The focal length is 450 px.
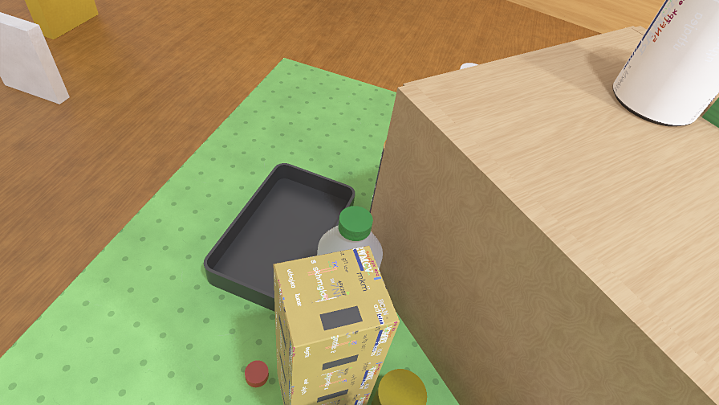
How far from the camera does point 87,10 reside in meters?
2.106

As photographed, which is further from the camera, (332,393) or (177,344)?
(177,344)

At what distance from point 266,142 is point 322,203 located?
0.148m

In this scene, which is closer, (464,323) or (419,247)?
(464,323)

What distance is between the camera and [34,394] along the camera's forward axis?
1.378 feet

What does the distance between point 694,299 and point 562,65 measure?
0.254 meters

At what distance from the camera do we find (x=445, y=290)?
41.4 cm

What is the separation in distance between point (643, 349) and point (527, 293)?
0.080m

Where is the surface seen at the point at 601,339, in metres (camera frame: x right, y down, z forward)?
(0.148, 0.084, 0.276)

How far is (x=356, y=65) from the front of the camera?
7.072 feet

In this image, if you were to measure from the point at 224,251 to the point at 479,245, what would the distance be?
320 millimetres

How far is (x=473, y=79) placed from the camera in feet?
1.315

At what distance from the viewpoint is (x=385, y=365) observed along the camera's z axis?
0.479 m

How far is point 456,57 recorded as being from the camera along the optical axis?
232.1cm

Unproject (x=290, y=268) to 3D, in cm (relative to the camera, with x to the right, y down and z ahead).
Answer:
(-4.8, 4.6, 31.1)

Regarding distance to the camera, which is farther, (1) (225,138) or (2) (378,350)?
(1) (225,138)

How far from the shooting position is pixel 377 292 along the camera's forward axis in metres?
0.307
